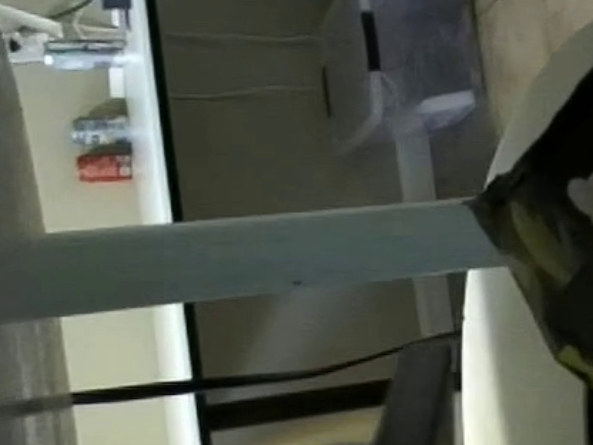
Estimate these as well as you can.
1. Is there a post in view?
Yes
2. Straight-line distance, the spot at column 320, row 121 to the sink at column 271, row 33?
Sink not found
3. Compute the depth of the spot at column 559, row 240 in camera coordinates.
~0.29 m
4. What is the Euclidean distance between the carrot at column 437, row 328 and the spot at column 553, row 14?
Not in the image
